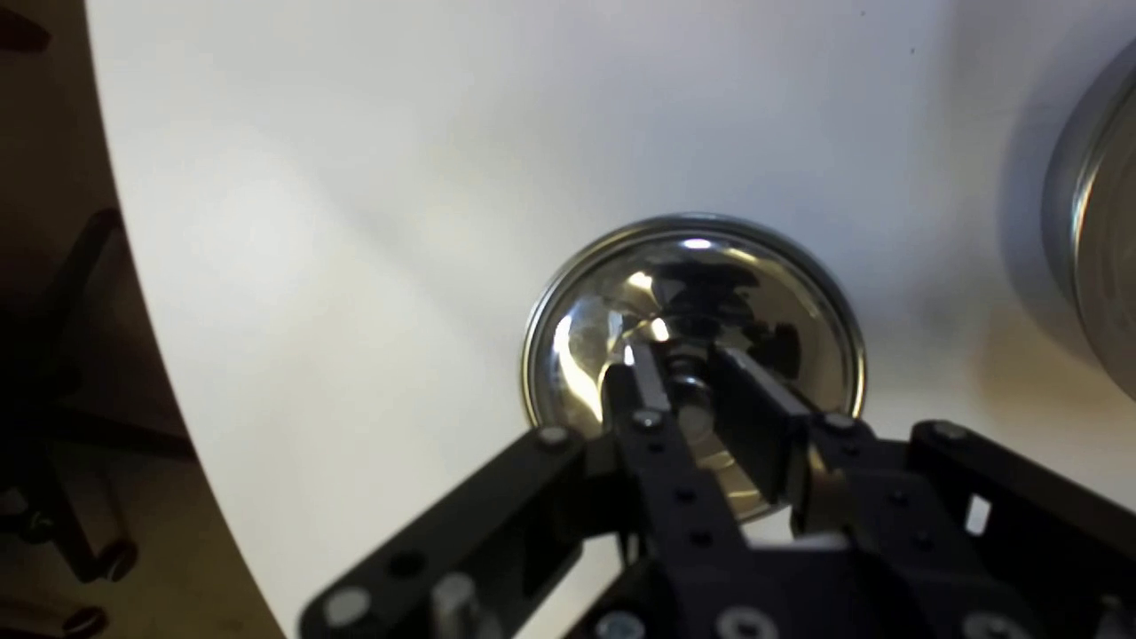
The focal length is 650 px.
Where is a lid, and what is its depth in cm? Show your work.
Position in the image: (688, 273)
Edge pixels: (527, 334), (849, 308)
Size in the image = √((849 − 527)² + (334 − 308)²) = 323 px
True size ≈ 8.6 cm
Depth = focal length × true size / size in the image = 650 × 8.6 / 323 = 17.3 cm
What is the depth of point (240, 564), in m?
1.237
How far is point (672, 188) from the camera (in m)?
0.168
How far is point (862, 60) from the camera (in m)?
0.152
